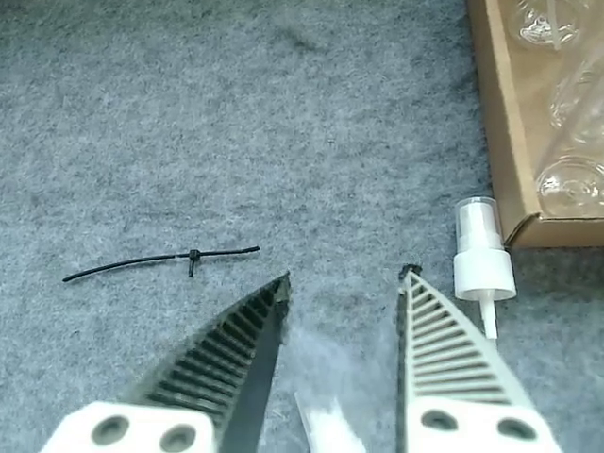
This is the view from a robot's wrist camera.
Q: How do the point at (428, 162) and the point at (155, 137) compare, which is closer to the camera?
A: The point at (428, 162).
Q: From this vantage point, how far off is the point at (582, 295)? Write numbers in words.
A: Eighteen centimetres.
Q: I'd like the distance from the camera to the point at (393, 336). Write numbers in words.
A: Nineteen centimetres.
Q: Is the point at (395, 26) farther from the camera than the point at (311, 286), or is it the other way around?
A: The point at (395, 26).
